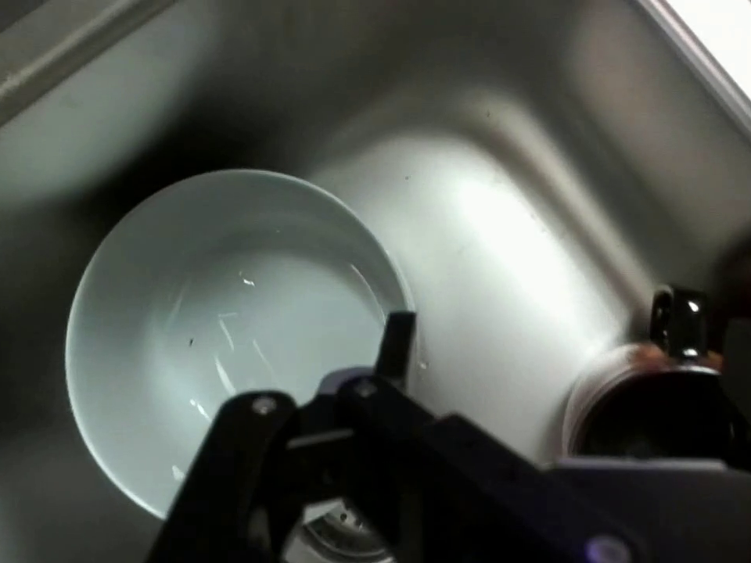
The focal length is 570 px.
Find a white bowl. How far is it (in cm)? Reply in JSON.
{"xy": [243, 288], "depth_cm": 34.8}
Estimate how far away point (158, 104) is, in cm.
27.2
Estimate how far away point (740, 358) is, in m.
0.150
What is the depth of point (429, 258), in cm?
34.7
